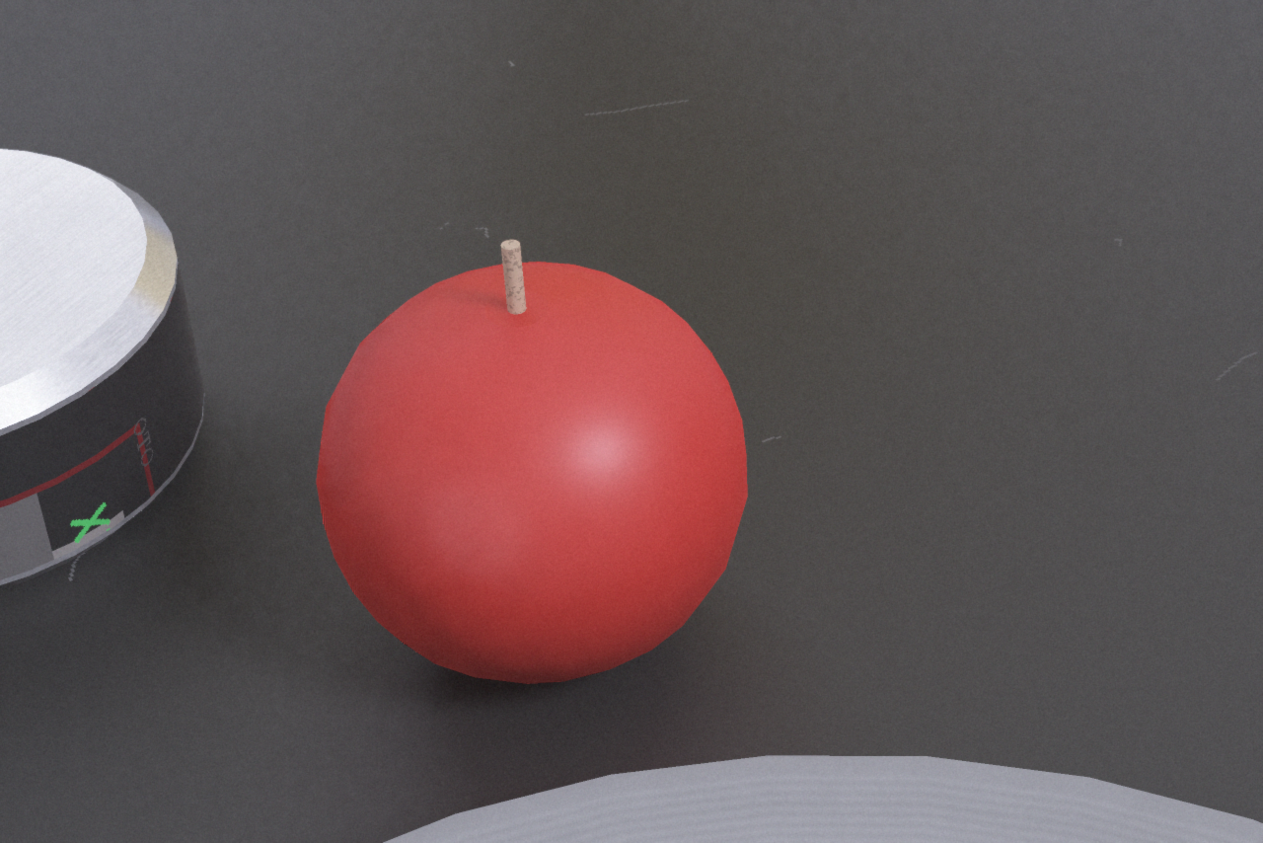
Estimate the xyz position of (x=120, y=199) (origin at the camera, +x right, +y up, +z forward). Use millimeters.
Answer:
(-82, 36, 380)

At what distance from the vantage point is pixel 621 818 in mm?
287

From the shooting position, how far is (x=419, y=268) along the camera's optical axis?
0.423 meters

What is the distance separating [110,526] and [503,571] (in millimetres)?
86

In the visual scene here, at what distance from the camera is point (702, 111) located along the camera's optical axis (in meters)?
0.463

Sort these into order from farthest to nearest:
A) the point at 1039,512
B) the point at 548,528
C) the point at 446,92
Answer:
the point at 446,92 > the point at 1039,512 > the point at 548,528

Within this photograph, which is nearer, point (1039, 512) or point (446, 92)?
point (1039, 512)

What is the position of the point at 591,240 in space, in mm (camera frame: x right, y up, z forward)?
(-7, 33, 427)

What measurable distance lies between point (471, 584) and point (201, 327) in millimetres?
126

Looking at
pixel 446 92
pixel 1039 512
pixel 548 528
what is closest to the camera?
pixel 548 528

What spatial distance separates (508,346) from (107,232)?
9.5cm

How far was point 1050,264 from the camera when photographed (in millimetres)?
413

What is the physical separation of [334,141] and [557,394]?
0.567ft

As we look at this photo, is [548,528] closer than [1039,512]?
Yes

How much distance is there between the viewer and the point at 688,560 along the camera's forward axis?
0.312m

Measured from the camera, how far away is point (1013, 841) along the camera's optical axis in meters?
0.283

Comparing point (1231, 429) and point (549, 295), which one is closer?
point (549, 295)

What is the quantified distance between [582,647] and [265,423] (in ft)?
0.321

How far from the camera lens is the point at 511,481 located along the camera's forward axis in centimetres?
30.0

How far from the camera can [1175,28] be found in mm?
479

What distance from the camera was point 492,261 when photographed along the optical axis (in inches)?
16.68

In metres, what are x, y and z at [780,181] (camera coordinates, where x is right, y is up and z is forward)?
(0.028, 0.045, 0.440)

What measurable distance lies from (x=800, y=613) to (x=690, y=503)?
4.3 cm
